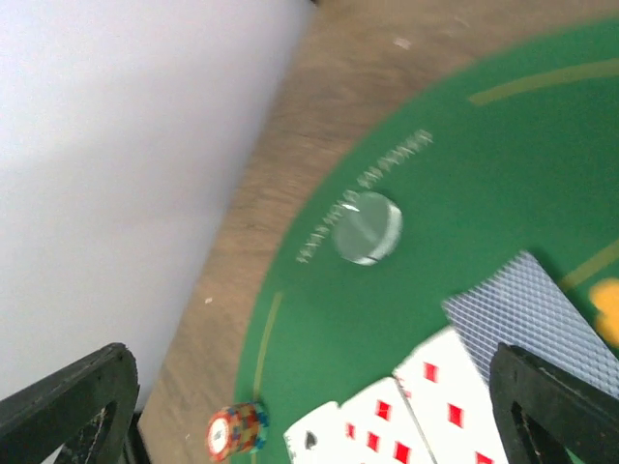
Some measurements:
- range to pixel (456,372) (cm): 21.6
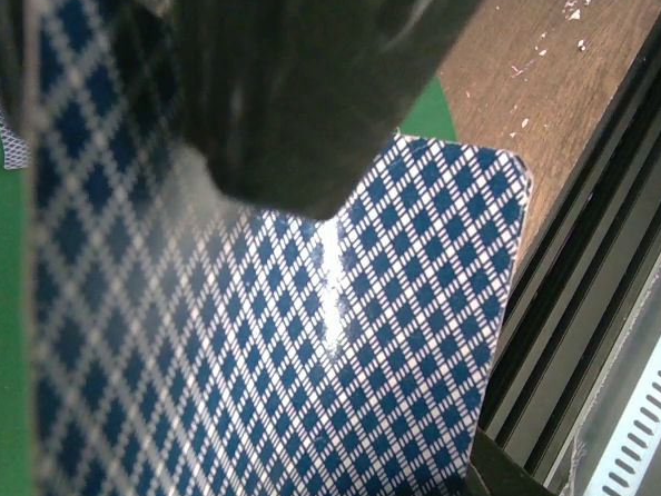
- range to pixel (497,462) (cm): 6.1
